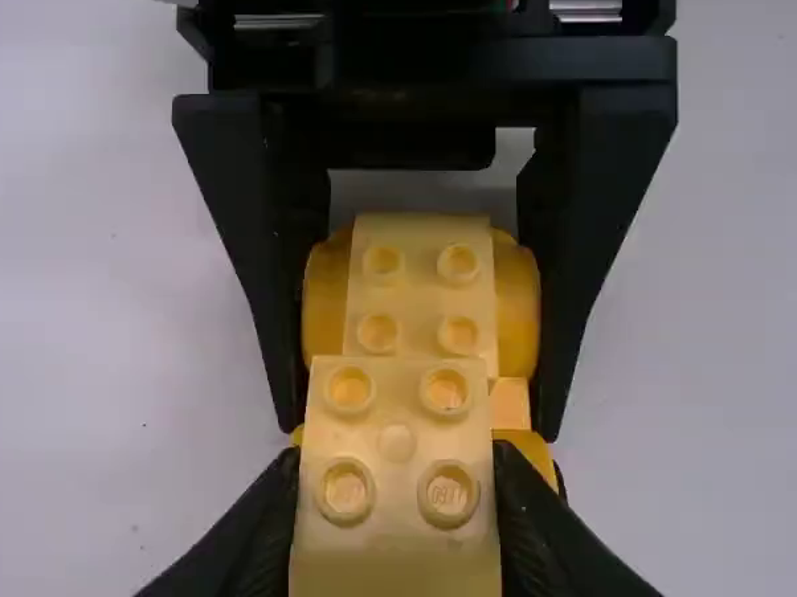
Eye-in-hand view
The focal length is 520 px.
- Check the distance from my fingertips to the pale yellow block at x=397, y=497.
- About 0.5 inches.
